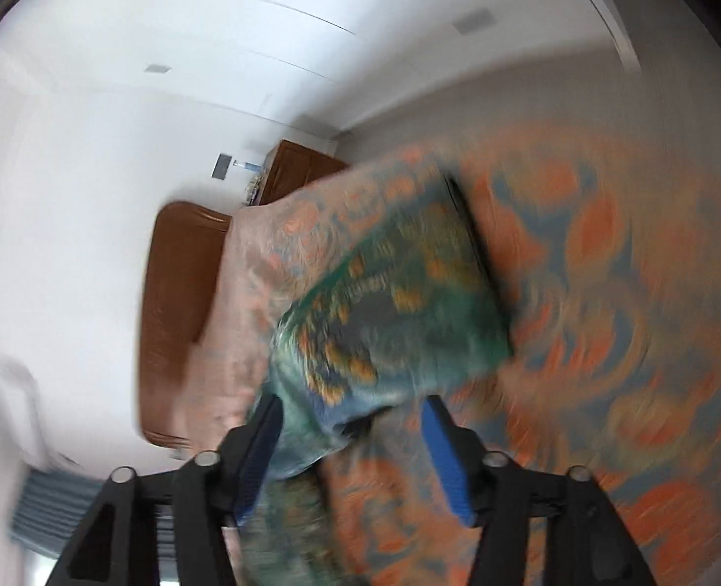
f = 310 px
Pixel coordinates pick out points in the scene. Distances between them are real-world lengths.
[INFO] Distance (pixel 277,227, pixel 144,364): 212 centimeters
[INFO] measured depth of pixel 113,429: 187 centimeters
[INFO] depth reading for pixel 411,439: 19 centimeters
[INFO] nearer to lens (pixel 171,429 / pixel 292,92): pixel 292,92
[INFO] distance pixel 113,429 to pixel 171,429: 66 centimeters
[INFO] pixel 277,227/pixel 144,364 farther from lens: pixel 144,364
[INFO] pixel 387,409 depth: 22 centimeters
